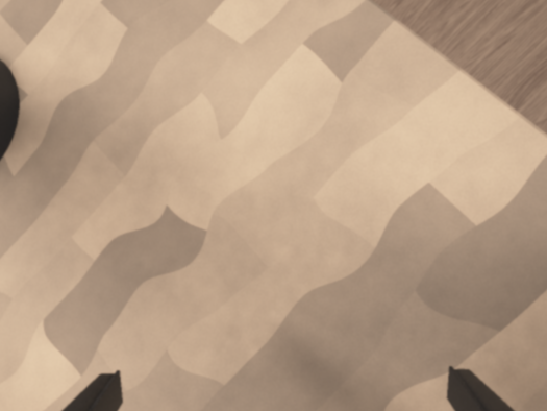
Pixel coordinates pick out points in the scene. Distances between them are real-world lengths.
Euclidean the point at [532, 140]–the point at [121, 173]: 203 millimetres.
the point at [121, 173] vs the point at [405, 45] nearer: The point at [405, 45].
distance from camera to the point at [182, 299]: 214 millimetres.
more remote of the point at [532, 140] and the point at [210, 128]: The point at [210, 128].
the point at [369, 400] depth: 179 millimetres.
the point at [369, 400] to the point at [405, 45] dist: 162 millimetres.
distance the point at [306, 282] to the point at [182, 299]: 65 millimetres.
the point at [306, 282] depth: 196 millimetres.
